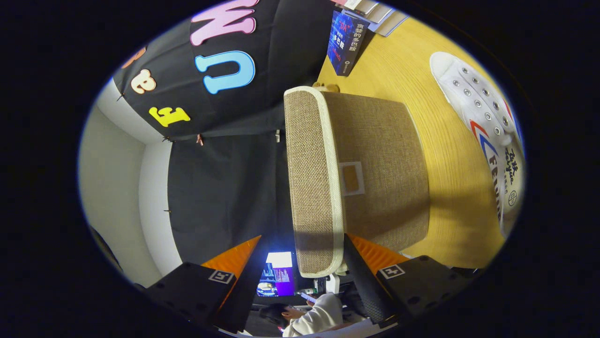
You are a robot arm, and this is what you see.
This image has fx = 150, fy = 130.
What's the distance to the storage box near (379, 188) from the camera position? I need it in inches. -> 6.7 in
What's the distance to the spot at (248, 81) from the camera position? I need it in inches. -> 26.9 in
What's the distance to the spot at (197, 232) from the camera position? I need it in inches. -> 36.8 in
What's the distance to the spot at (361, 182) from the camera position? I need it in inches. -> 6.6 in
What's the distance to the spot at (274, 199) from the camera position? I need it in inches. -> 42.7 in
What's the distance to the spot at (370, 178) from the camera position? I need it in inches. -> 6.7 in
